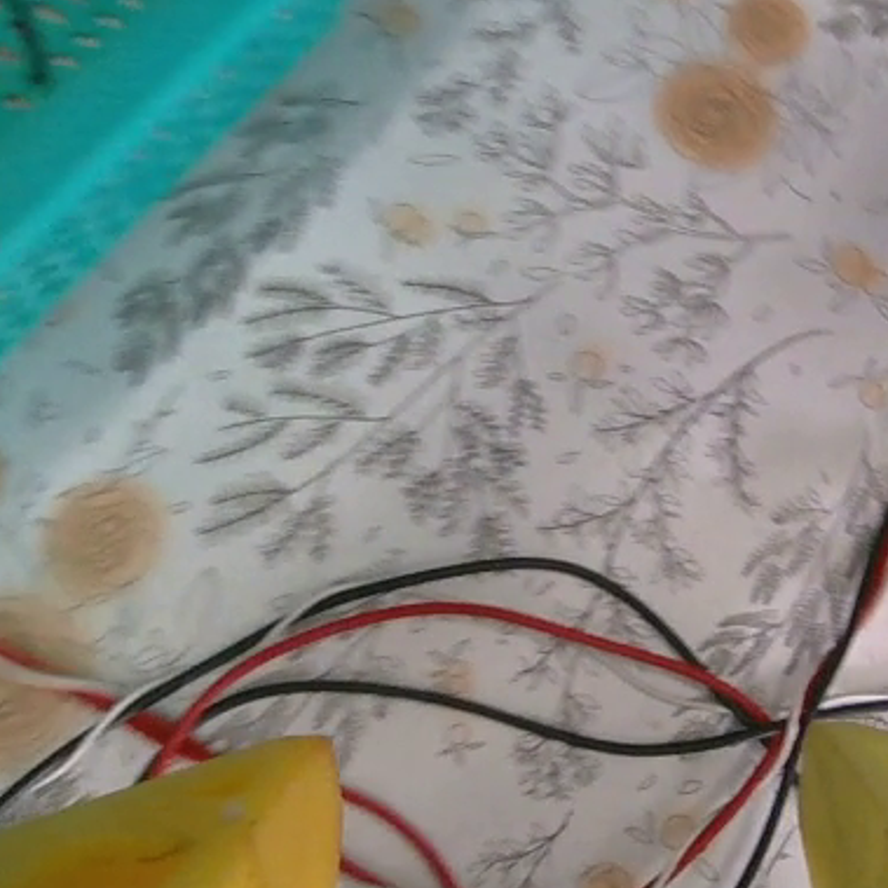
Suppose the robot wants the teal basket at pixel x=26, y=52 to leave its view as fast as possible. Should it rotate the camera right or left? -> Right.
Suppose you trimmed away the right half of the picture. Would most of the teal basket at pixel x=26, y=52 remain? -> Yes.
